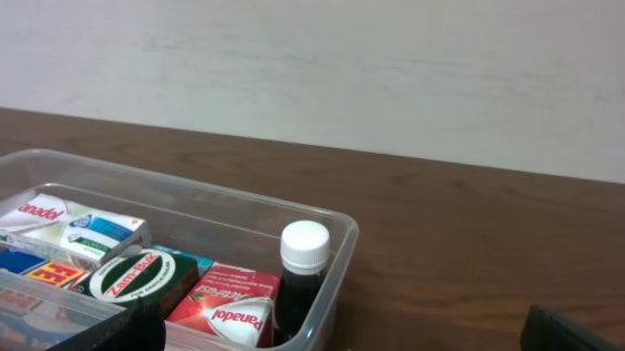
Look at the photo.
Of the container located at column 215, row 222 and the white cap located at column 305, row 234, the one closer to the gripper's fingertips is the white cap.
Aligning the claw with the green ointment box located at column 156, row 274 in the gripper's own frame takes 13.5 centimetres left and 8.7 centimetres down.
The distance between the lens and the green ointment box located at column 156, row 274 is 26.1 centimetres.
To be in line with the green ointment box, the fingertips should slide 13.5 centimetres left.
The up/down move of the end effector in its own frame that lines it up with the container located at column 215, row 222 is 7.5 centimetres down.
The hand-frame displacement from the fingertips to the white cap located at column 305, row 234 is 2.3 centimetres left, 3.8 centimetres down and 11.6 centimetres forward.
